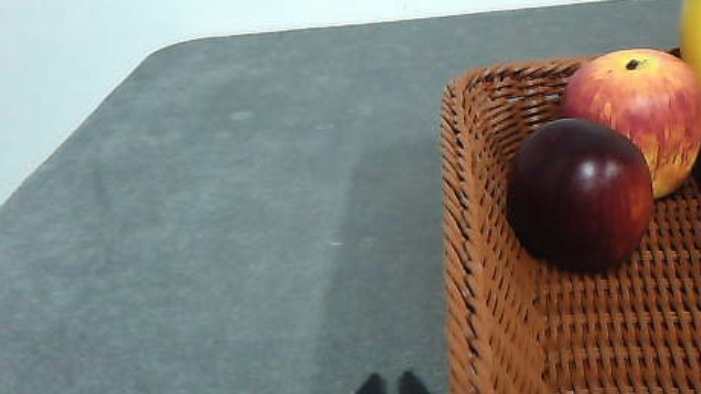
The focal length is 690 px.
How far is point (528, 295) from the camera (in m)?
0.29
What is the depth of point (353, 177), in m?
0.43
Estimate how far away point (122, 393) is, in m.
0.29
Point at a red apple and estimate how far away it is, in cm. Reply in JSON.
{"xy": [643, 93], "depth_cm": 32.2}
